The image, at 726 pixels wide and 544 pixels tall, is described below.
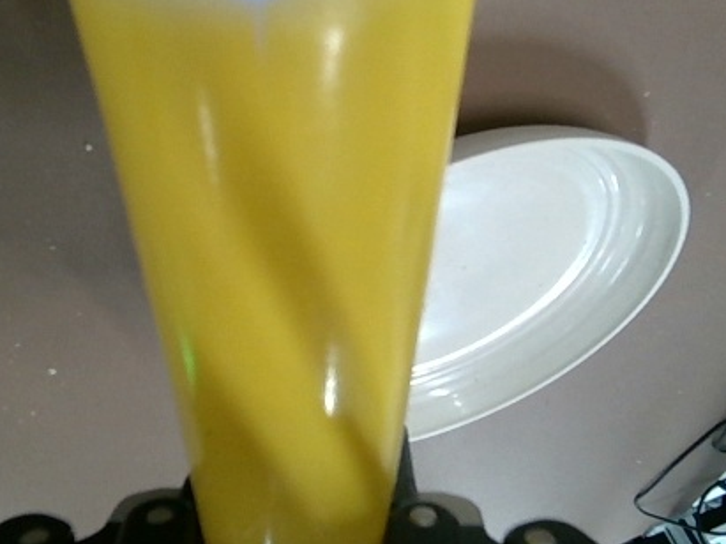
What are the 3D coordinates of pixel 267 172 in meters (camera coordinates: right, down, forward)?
(-0.011, -0.012, 0.079)

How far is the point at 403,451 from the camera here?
0.490ft

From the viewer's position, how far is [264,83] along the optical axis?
0.073m

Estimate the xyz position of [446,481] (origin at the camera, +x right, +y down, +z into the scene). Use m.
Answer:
(0.062, 0.155, 0.525)

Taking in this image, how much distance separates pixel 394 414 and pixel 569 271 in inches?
8.53

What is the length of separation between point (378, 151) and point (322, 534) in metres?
0.065

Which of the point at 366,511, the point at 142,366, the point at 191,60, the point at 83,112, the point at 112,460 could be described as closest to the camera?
the point at 191,60

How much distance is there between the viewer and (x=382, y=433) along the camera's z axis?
111 mm

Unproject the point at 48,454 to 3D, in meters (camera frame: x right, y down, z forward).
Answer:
(-0.137, 0.079, 0.302)

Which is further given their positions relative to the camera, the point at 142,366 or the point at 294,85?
the point at 142,366

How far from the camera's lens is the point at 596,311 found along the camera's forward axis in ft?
1.064

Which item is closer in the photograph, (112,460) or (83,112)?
(83,112)

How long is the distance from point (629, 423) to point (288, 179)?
0.567 meters

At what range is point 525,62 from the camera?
212 mm

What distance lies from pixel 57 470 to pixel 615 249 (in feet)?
0.880

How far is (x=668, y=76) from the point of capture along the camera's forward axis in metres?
0.243

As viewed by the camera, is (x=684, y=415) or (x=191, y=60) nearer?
(x=191, y=60)

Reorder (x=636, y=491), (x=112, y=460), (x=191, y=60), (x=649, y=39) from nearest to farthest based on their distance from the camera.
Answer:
1. (x=191, y=60)
2. (x=649, y=39)
3. (x=112, y=460)
4. (x=636, y=491)

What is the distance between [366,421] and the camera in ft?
0.345

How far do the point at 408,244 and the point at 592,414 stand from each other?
470mm

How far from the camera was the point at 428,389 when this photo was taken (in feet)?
1.141

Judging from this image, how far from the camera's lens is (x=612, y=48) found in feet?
0.724
